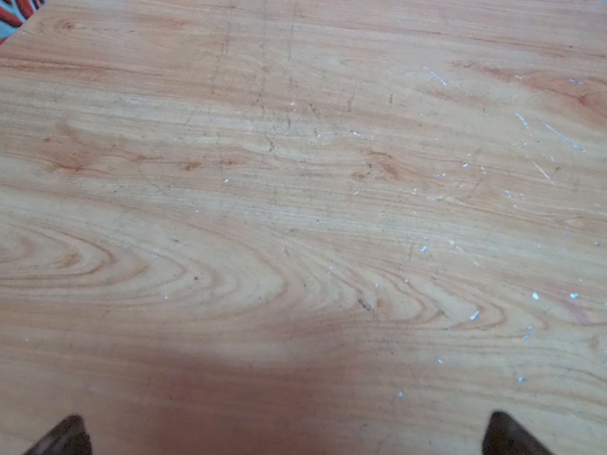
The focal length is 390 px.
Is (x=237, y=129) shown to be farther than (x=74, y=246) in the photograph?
Yes

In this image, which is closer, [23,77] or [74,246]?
[74,246]

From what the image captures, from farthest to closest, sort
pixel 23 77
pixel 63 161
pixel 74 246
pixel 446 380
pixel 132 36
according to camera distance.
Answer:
pixel 132 36, pixel 23 77, pixel 63 161, pixel 74 246, pixel 446 380

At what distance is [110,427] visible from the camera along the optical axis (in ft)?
0.491

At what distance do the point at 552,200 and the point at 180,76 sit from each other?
246mm

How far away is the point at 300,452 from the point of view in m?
0.152

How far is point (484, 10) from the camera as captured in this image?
35.0cm

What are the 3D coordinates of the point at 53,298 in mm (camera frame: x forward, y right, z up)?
(175, -115, -30)

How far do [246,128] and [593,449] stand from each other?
219mm

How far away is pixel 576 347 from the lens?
0.184m

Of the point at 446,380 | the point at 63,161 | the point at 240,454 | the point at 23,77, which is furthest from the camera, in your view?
the point at 23,77

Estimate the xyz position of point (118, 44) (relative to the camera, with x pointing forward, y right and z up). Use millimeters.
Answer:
(291, -143, 133)

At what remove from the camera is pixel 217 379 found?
0.163 metres

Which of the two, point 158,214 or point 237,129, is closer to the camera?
point 158,214

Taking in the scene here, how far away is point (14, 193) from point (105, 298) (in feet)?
0.286

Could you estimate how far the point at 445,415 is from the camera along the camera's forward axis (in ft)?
0.535

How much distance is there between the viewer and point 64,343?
6.50 inches

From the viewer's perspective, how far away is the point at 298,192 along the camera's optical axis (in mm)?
222

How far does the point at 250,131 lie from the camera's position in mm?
246

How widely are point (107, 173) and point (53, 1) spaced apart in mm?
209

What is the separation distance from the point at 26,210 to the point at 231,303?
123 millimetres

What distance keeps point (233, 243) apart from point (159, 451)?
9.0 centimetres

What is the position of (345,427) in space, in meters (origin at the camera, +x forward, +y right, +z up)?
(0.158, 0.016, -0.072)
